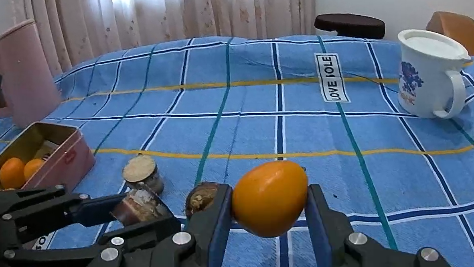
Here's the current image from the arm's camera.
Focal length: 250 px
* **the orange located at (269, 196) depth estimate:** 10.4 cm.
* **the orange located at (269, 196) width:** 3.2 cm.
